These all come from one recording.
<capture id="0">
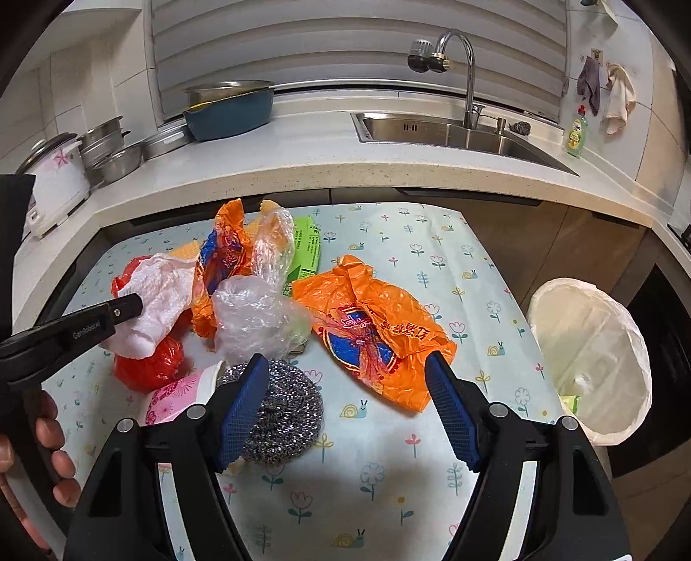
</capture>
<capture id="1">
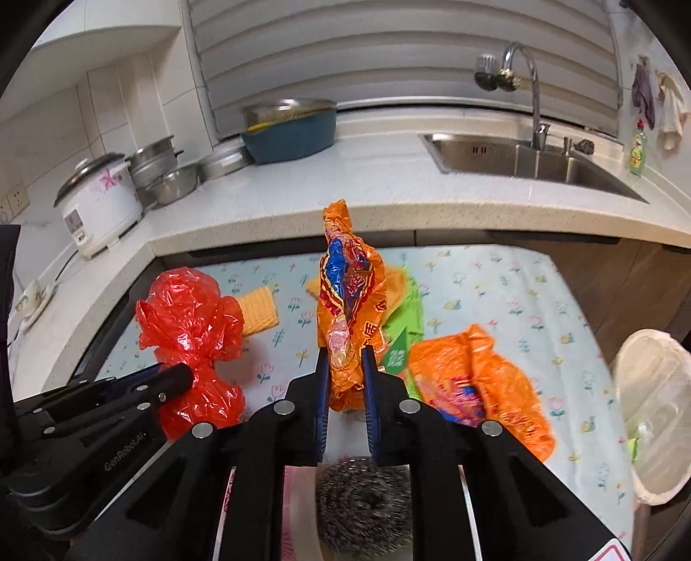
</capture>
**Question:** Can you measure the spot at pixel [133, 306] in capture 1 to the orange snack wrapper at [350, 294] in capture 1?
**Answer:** 47.9 cm

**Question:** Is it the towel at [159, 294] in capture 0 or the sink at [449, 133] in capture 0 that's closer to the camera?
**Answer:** the towel

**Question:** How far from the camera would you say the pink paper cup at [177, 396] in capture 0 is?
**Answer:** 14.9 cm

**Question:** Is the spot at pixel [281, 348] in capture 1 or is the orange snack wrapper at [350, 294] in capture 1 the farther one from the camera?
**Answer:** the spot at pixel [281, 348] in capture 1

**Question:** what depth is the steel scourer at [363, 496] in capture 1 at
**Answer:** 11.9 cm

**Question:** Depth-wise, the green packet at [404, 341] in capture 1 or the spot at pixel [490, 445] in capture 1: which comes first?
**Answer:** the spot at pixel [490, 445] in capture 1

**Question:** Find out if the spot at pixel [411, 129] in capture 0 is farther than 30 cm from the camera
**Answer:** yes

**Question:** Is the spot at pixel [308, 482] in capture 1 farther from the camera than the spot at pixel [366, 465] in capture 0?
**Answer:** no

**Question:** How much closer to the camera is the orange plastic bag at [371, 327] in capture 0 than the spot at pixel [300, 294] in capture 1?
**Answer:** 10.4 cm

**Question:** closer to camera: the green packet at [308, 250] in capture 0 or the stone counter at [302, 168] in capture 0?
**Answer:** the green packet

